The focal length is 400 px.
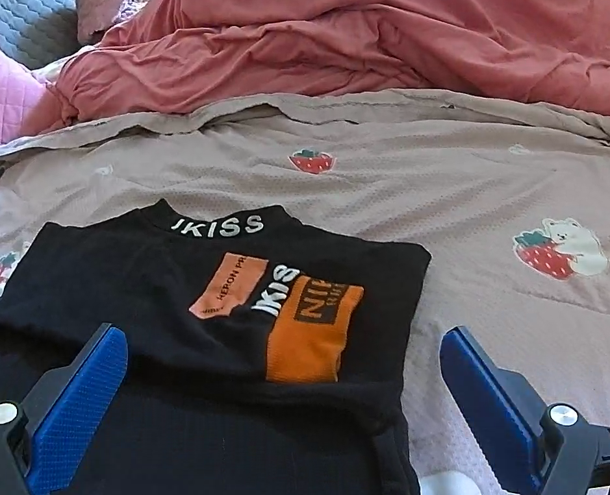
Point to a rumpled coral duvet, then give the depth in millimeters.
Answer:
(450, 15), 553 millimeters

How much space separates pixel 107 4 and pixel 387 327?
1.224 metres

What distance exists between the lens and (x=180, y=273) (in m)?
0.325

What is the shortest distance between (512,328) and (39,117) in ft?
2.986

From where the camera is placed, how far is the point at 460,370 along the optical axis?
100 mm

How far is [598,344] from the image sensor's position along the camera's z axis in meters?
0.231

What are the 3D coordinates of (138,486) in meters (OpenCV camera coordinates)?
(-0.091, 0.137, 0.181)

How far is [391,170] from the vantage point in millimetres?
445

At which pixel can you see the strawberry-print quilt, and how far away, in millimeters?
[580, 333], 243 millimeters

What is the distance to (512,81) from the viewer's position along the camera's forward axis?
503 mm

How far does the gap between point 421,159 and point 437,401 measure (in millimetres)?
311

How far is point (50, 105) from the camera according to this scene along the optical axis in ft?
2.351

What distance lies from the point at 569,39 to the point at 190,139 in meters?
0.685

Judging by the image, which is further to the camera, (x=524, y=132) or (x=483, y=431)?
(x=524, y=132)

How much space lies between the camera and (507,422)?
0.074 meters

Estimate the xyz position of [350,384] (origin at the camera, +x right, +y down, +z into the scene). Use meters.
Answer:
(0.028, 0.084, 0.234)

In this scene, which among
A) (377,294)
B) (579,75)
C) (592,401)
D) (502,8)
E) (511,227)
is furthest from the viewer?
(502,8)

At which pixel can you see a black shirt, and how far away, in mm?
(171,288), 302 mm

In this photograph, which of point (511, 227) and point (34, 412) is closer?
point (34, 412)

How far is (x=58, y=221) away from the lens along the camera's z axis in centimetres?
43.2
